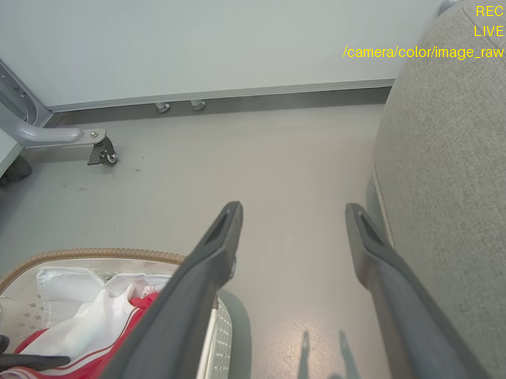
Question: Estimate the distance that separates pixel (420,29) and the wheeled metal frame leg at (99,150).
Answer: 28.2 inches.

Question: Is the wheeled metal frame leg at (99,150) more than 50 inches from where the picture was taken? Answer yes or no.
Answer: No.

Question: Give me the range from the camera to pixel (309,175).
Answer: 20.6 inches.

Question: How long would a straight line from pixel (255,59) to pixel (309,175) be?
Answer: 10.7 inches.

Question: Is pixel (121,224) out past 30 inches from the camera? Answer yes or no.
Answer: No.

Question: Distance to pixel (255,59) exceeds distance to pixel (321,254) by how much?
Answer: 4.7 inches.

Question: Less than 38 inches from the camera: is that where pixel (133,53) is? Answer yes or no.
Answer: Yes.

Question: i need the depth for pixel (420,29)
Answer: 17.6 inches.

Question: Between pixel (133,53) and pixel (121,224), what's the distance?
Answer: 14.1 inches.

